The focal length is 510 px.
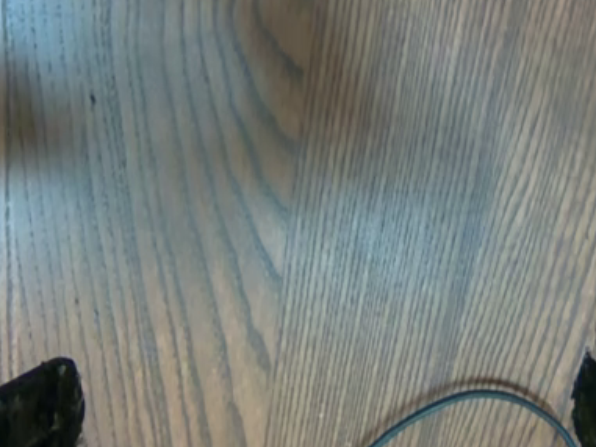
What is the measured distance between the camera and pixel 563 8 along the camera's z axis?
0.207 m

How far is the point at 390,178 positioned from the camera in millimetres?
228

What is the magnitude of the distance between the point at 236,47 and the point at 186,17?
0.023 m

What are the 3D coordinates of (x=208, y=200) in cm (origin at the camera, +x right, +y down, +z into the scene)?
(-3.9, -1.0, 23.0)

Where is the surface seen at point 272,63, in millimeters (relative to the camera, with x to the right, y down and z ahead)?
(-10, -67, 213)

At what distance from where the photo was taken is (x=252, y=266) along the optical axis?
0.785 feet

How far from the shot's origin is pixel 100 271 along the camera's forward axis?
23.9 cm

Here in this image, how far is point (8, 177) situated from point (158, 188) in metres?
0.063

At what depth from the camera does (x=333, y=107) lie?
0.218m

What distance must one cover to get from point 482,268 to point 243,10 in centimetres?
16.0

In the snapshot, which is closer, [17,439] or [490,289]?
[17,439]

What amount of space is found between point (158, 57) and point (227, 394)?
0.534 feet

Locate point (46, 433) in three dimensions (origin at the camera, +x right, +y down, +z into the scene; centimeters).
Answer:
(-4.2, 3.5, 8.8)

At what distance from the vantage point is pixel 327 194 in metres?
0.230

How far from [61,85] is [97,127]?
22 mm

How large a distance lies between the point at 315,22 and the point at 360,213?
85 mm

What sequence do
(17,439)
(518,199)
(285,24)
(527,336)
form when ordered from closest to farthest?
(17,439) < (285,24) < (518,199) < (527,336)

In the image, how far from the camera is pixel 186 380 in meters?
0.256

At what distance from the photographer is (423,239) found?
0.776 ft

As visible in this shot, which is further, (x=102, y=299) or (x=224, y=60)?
(x=102, y=299)

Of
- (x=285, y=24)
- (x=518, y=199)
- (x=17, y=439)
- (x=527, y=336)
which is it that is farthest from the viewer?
(x=527, y=336)

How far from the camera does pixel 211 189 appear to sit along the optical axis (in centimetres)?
22.9

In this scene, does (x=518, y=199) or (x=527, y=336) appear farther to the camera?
(x=527, y=336)
